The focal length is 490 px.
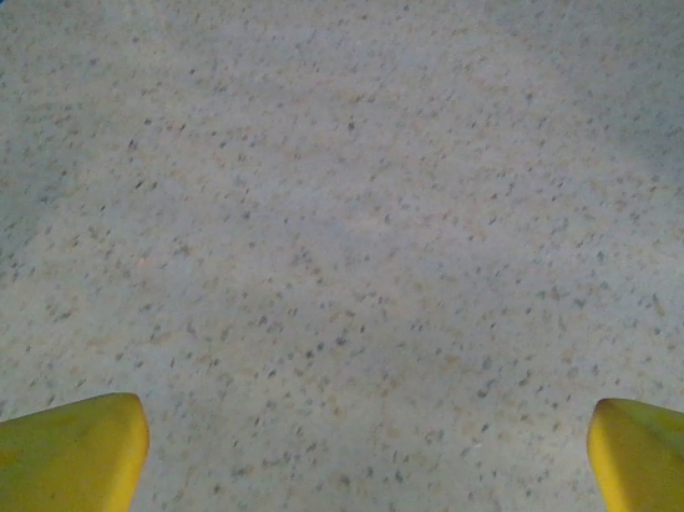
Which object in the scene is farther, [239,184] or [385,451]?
[239,184]

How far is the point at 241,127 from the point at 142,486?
0.515 ft

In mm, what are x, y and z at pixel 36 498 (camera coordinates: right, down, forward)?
(-41, 33, 67)

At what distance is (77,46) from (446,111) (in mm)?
204

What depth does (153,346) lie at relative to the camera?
178mm

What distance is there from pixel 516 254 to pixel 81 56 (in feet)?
0.809

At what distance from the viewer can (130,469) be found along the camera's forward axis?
0.091 metres

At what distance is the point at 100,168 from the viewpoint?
22.1 cm

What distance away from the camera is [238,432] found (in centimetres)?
16.2

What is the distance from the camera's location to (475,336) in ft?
0.587

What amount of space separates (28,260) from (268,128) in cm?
11.6

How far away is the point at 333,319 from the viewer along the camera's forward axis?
0.600 ft

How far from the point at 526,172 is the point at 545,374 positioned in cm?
9.5

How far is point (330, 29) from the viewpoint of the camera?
0.902ft

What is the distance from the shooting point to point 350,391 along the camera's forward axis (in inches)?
6.66

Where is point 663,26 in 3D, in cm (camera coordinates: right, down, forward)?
(19.2, -13.7, 27.8)

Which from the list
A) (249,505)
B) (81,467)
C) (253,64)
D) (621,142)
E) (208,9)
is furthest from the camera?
(208,9)

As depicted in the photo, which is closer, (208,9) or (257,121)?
(257,121)

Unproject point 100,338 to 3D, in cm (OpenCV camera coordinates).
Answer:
(-8.8, 3.0, 18.0)

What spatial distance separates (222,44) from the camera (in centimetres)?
26.7

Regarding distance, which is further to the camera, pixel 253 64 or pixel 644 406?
pixel 253 64

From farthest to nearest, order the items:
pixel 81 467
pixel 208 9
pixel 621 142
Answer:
1. pixel 208 9
2. pixel 621 142
3. pixel 81 467

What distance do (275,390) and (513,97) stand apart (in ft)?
0.610
